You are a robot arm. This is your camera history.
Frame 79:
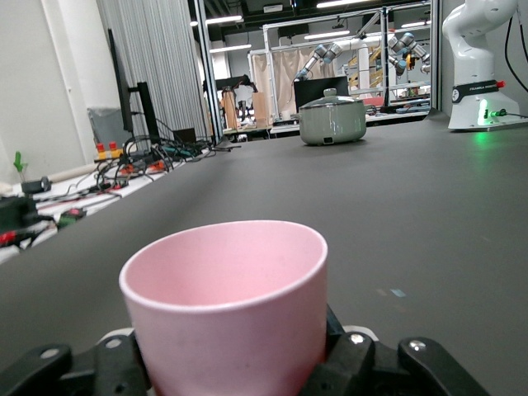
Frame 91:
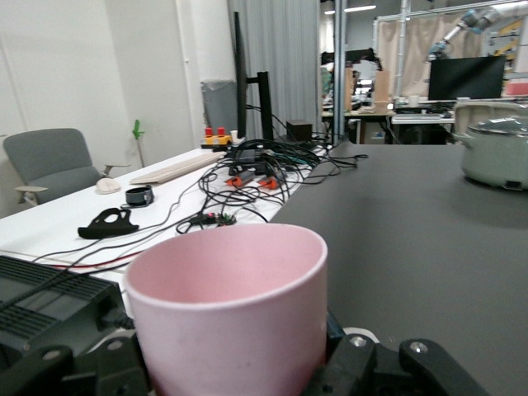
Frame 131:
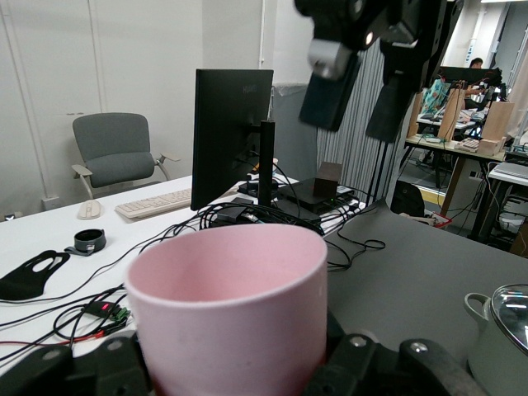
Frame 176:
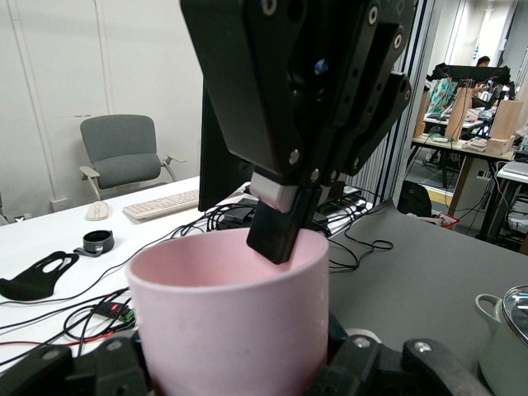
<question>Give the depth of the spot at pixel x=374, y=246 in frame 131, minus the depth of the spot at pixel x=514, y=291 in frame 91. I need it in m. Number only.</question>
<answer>0.534</answer>
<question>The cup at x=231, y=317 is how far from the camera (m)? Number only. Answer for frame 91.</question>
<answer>0.085</answer>
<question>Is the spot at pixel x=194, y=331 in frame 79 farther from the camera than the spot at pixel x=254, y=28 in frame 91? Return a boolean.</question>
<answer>false</answer>
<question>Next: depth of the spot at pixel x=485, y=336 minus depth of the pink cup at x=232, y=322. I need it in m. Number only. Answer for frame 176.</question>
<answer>0.556</answer>
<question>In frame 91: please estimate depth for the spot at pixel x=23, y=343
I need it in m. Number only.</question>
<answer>0.313</answer>
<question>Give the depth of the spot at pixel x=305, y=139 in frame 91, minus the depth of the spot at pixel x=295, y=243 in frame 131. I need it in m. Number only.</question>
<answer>1.253</answer>
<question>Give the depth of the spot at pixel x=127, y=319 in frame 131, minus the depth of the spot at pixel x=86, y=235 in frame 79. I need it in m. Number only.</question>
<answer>0.161</answer>
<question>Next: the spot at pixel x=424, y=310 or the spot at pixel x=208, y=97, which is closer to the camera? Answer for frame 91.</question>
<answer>spot at pixel x=424, y=310</answer>
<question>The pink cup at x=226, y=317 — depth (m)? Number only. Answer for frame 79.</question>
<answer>0.083</answer>
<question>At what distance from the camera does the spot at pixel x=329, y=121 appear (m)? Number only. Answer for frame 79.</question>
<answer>1.105</answer>
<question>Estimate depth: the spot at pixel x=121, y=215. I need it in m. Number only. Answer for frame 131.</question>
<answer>1.036</answer>
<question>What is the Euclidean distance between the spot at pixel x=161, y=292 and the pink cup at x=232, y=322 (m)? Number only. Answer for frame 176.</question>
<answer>0.020</answer>
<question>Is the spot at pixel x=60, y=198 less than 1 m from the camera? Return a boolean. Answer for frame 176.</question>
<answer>false</answer>
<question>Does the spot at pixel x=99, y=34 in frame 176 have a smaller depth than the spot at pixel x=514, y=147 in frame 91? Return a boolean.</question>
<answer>false</answer>
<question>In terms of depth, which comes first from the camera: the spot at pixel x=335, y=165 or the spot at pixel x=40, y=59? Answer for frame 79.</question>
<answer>spot at pixel x=335, y=165</answer>
